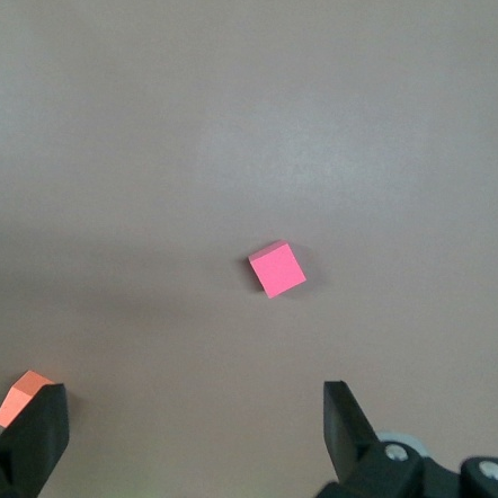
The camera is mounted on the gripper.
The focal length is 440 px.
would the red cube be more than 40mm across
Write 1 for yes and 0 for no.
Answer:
1
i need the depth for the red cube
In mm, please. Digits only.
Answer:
618
